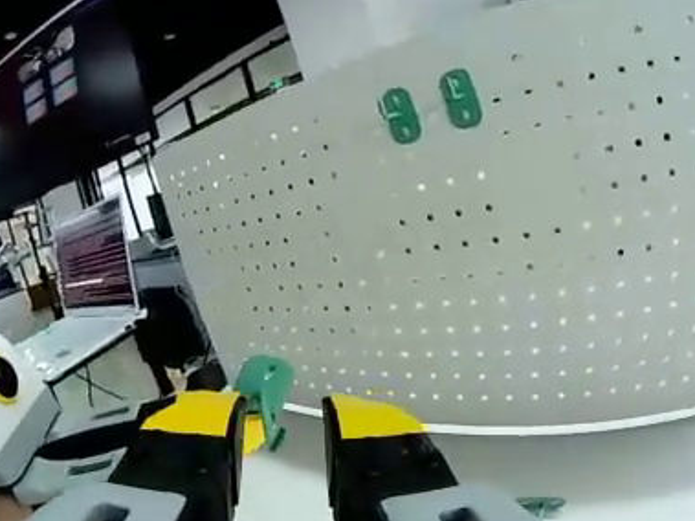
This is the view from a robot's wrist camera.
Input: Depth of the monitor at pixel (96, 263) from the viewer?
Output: 0.702 metres.
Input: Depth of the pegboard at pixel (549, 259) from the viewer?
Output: 0.276 metres.
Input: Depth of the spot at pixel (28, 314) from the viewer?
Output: 3.118 metres.
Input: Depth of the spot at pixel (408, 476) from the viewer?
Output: 0.074 metres.
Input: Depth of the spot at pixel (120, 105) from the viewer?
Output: 0.537 metres.
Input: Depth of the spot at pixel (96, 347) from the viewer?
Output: 0.565 metres.
